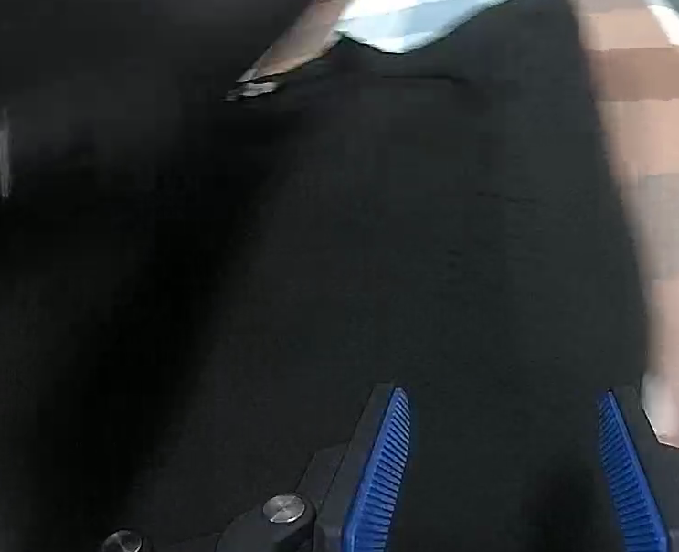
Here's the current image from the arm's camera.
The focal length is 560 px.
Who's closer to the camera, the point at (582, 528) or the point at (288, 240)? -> point at (582, 528)
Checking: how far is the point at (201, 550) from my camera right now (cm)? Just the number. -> 7.8
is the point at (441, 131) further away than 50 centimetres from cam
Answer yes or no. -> No.
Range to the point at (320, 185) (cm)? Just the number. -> 26.4
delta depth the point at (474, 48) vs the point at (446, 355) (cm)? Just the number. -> 11.6
